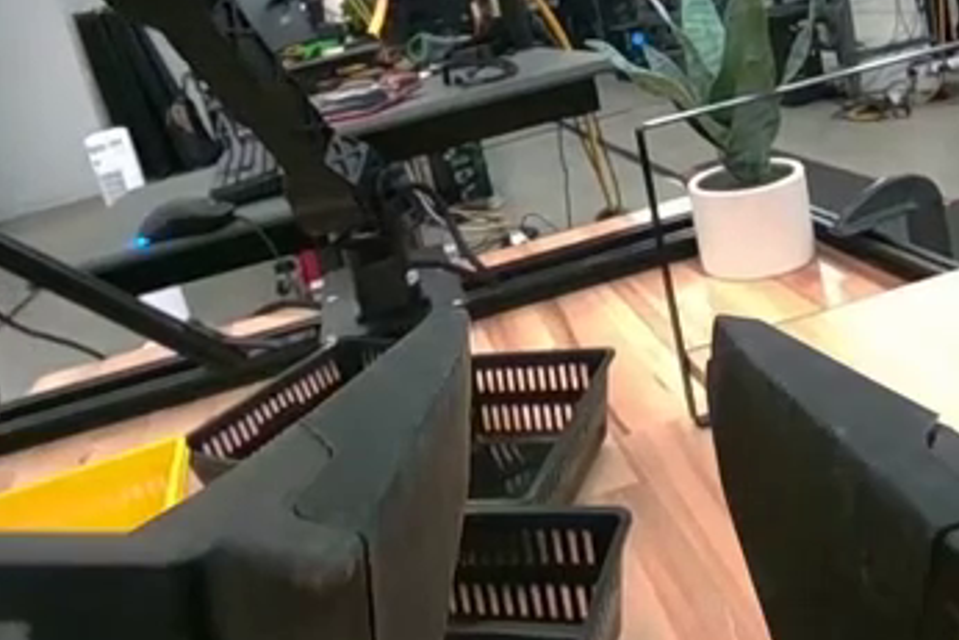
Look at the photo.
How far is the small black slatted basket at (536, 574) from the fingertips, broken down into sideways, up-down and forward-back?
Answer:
The move that takes the tool tip to the small black slatted basket at (536, 574), in its own frame, is 0.1 inches to the left, 9.6 inches down and 8.5 inches forward.
